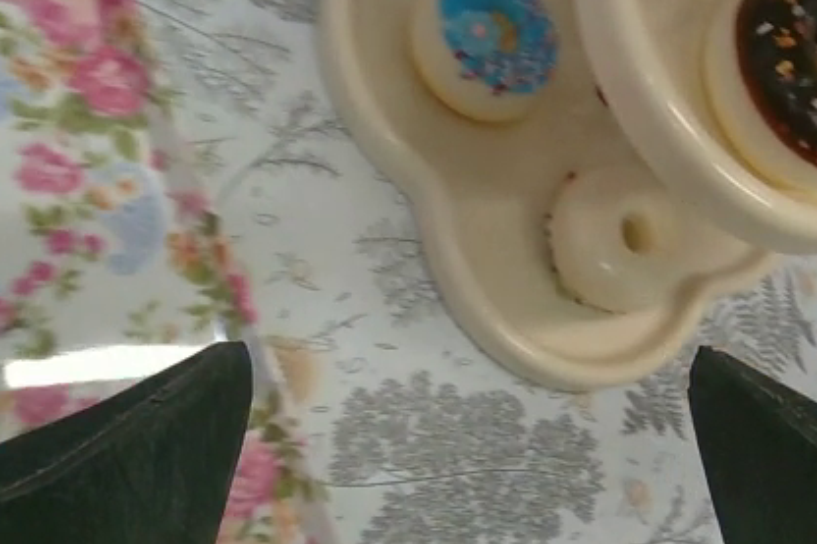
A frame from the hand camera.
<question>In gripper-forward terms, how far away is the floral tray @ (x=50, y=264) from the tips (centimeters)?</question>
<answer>It's 8.3 centimeters.</answer>
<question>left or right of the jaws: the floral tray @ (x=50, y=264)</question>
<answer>It's left for the floral tray @ (x=50, y=264).</answer>
